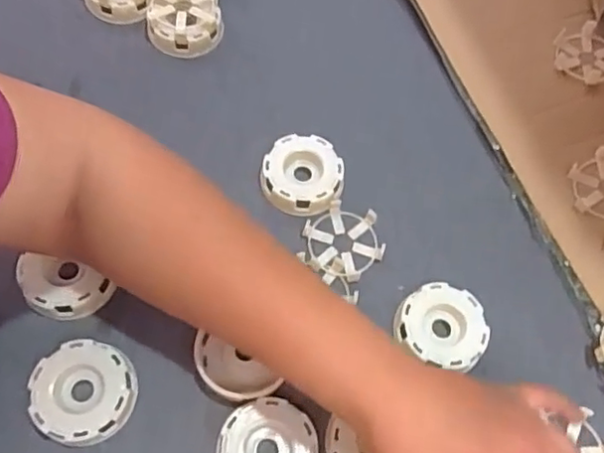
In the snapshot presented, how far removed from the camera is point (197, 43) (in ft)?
1.774

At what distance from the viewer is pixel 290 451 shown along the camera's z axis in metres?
0.399

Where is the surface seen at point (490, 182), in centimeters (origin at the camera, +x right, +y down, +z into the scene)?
(16.3, -3.8, 52.4)

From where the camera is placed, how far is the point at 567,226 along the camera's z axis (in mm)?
491

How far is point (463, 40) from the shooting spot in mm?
561

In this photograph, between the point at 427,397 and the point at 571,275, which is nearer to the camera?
the point at 427,397

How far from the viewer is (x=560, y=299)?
46.9 cm

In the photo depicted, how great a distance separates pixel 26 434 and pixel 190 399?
0.118 metres

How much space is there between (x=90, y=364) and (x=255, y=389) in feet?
0.366

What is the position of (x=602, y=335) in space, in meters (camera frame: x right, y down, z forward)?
(0.222, 0.080, 0.446)

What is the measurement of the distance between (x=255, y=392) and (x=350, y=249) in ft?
0.447

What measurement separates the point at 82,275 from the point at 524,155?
0.366 m

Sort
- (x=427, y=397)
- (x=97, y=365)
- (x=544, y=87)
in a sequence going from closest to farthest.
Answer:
(x=427, y=397), (x=97, y=365), (x=544, y=87)

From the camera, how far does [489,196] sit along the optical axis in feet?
1.708

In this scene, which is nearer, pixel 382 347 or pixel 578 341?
pixel 382 347

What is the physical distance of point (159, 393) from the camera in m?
0.482

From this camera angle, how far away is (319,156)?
1.640 feet

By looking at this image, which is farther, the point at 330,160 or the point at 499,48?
the point at 499,48

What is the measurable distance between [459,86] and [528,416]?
0.314m

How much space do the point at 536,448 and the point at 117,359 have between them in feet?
0.873

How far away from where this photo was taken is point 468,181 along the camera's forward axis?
531mm

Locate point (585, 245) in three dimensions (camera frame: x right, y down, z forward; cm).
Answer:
(22.6, 1.5, 48.2)

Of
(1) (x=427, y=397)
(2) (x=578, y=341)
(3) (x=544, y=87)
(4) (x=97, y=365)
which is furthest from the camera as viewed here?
(3) (x=544, y=87)
